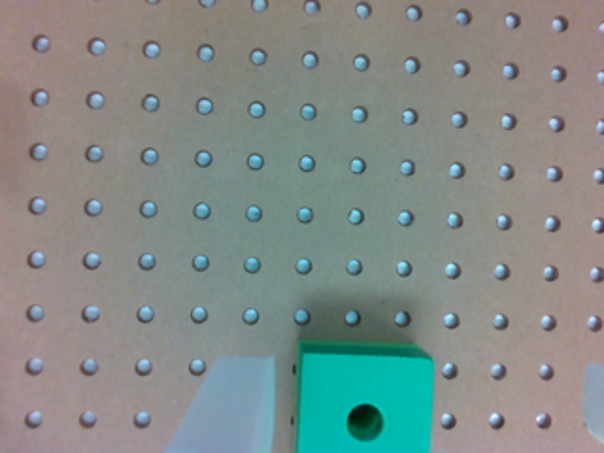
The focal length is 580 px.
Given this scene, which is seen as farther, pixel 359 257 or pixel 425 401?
pixel 359 257

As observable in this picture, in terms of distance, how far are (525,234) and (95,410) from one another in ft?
0.750

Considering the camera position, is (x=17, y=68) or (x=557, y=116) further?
(x=557, y=116)

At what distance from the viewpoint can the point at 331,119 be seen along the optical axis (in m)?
0.285

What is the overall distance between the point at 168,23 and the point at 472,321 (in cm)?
20.9

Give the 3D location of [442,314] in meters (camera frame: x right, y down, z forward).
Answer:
(0.070, 0.045, 0.293)

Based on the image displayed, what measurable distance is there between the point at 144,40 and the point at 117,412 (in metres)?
0.178

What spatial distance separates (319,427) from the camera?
25.6 centimetres

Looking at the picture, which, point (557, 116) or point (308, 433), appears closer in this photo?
point (308, 433)

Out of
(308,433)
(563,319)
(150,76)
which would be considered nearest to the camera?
(308,433)

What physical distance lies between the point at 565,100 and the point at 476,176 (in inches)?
2.36

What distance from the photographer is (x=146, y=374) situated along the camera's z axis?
280 mm

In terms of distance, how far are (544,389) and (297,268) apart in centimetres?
14.2

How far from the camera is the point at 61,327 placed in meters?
0.276

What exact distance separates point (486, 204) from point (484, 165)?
0.020 meters

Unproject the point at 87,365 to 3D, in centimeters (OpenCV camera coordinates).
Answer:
(-10.3, 6.7, 27.8)

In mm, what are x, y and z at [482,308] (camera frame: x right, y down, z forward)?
(91, 42, 295)

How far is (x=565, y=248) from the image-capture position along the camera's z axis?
0.980 ft

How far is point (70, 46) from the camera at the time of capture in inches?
10.78

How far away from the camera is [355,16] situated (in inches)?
11.24

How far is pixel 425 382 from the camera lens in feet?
0.853

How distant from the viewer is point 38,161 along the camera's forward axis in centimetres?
27.4

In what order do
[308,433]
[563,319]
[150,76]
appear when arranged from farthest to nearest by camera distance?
[563,319] > [150,76] > [308,433]
